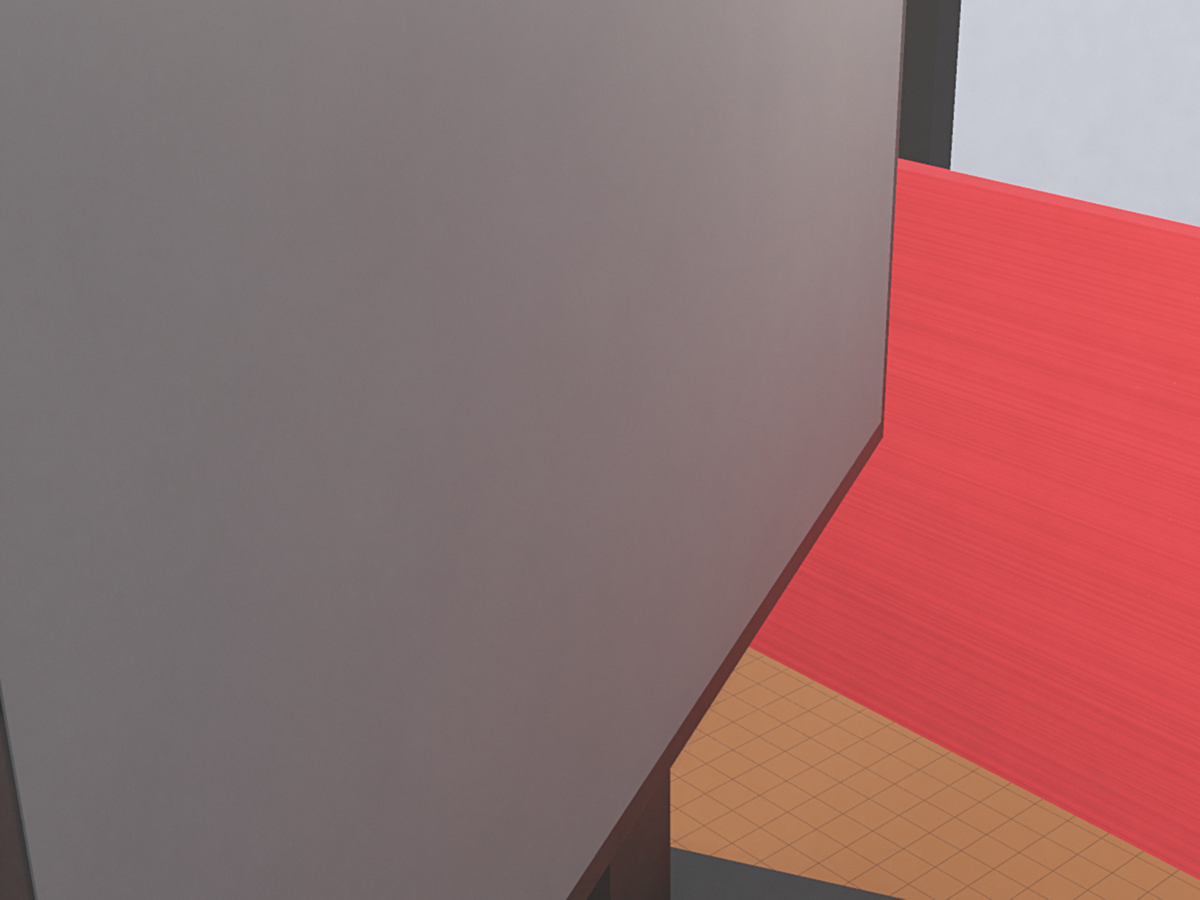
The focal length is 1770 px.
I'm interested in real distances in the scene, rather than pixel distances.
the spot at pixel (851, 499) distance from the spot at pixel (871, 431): 52.2 centimetres.
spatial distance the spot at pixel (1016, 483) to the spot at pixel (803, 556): 51.8 centimetres.
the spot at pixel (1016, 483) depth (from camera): 116.1 centimetres.
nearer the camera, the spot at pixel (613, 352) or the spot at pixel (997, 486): The spot at pixel (613, 352).
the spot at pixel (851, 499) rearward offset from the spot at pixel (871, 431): 51.6 centimetres.
